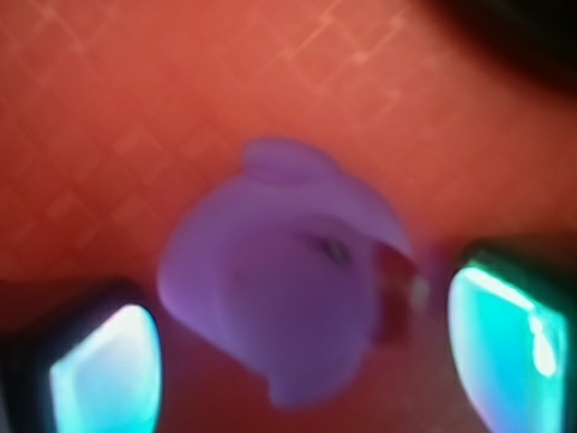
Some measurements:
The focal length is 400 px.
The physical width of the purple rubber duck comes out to 37 mm.
